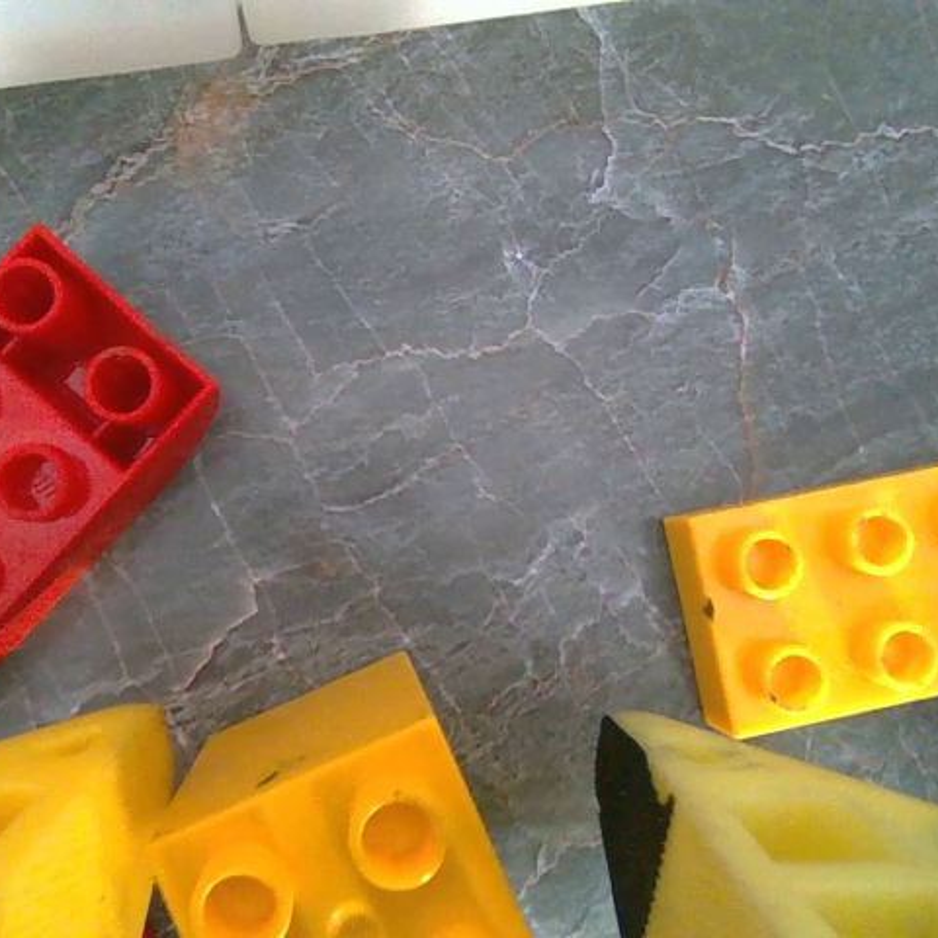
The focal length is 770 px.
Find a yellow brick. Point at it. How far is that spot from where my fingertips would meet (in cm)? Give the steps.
Where the fingertips would meet: at (383, 755), depth ≈ 9.4 cm
Yellow brick: at (841, 600), depth ≈ 10.7 cm
Ahead = object depth − fingertip depth = 10.7 − 9.4 = 1.3 cm
Right of the fingertips ≈ 6.5 cm
Down from the fingertips ≈ -1.6 cm
Straight-line distance = √(ahead² + right² + down²) = √(1.3² + 6.5² + (-1.6)²) = 6.8 cm
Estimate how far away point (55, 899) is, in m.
0.064
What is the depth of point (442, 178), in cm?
11.9
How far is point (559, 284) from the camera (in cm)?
11.9
